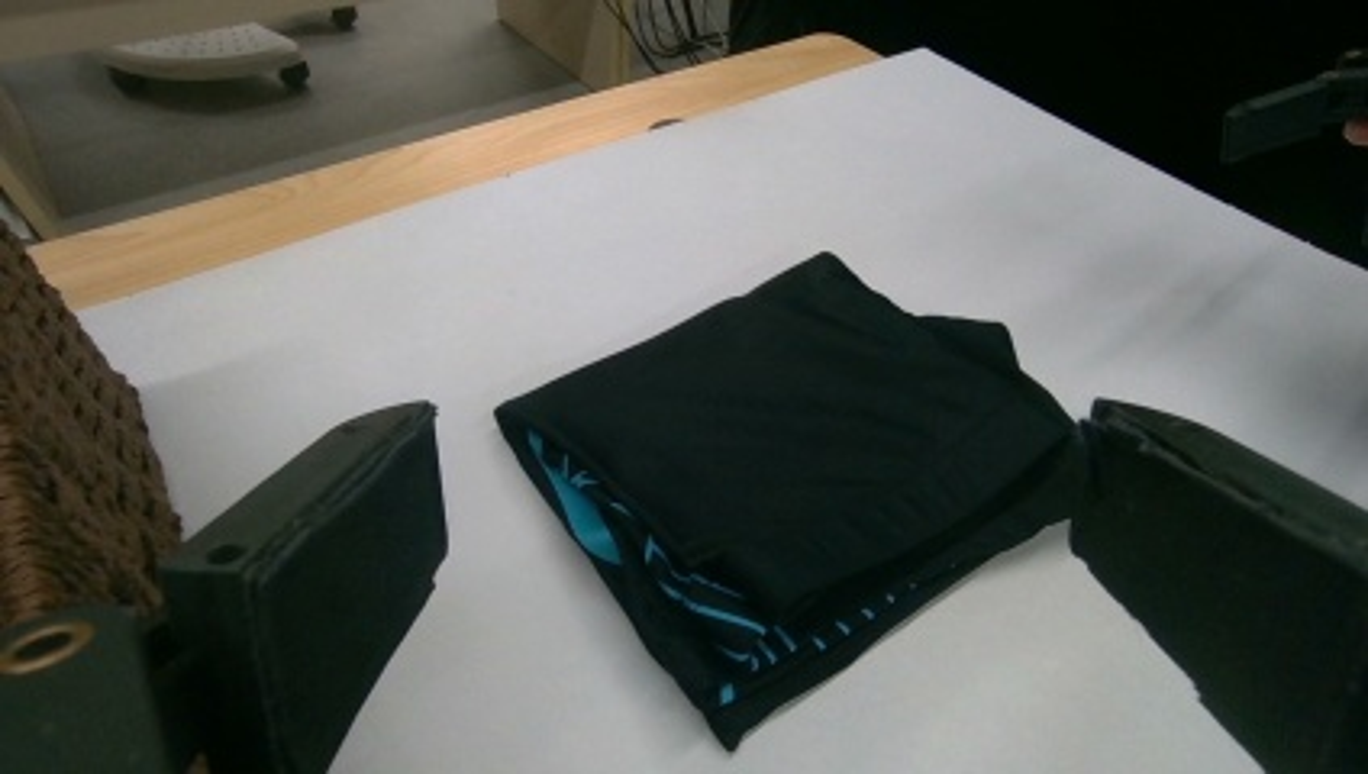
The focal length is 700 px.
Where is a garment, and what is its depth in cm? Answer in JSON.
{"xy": [804, 456], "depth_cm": 26.8}
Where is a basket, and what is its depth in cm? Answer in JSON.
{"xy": [88, 517], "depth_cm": 17.1}
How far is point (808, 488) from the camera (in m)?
0.257
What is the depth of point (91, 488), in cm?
18.7
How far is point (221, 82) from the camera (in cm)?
161.6
